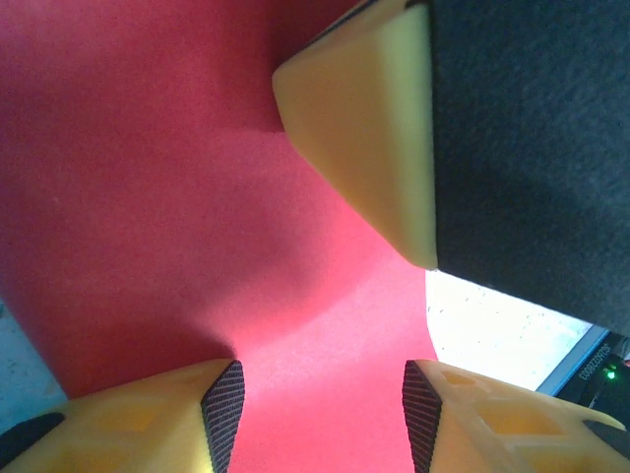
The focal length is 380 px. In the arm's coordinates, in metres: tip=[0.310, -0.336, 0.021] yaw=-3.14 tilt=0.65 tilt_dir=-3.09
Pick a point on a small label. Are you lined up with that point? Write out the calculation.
Small label: pixel (587, 370)
Going straight down, the gripper lands at: (292, 348)
Gap right in the picture ≈ 0.295 m
Gap up in the picture ≈ -0.176 m
Picture right, in the arm's axes = (cos(yaw), sin(yaw)) = (cos(-3.14), sin(-3.14)) = (-1.000, -0.002)
Picture up, in the arm's axes = (-sin(yaw), cos(yaw)) = (0.002, -1.000)
Move = gap right × picture right + gap up × picture up = 0.295 × (-1.000, -0.002) + (-0.176) × (0.002, -1.000) = (-0.295, 0.175) m
Target = tip + move = (0.310, -0.336) + (-0.295, 0.175) = (0.015, -0.161) m
Length of the move = √((-0.295)² + 0.175²) = 0.343 m
Lined up (within 0.02 m)? 0.343 ≥ 0.02, so no
